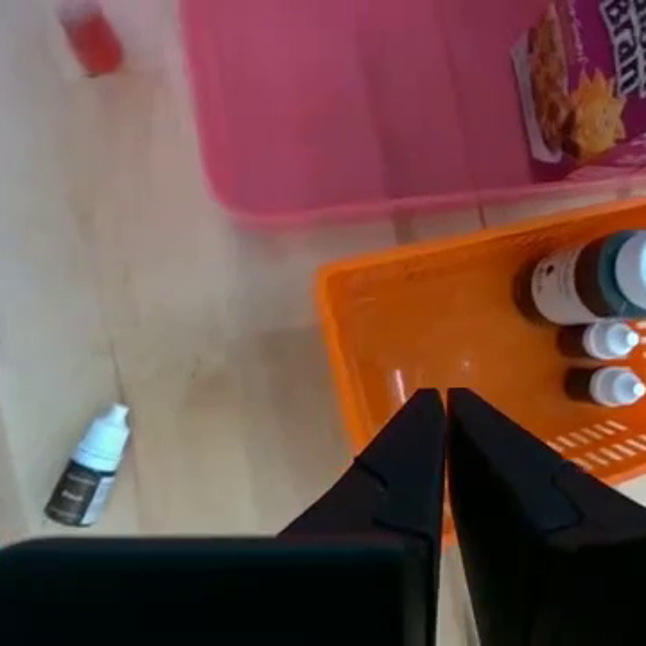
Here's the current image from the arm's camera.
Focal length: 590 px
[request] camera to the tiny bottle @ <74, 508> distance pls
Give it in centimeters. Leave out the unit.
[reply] 22.4
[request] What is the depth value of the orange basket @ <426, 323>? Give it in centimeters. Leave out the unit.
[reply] 27.8
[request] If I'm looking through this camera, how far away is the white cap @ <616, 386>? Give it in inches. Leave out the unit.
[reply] 10.2
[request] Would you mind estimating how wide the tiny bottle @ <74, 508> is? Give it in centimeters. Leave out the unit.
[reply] 1.6
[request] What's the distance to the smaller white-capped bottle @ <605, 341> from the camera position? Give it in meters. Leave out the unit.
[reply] 0.257
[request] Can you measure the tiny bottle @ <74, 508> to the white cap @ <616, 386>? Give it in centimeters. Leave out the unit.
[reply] 22.7
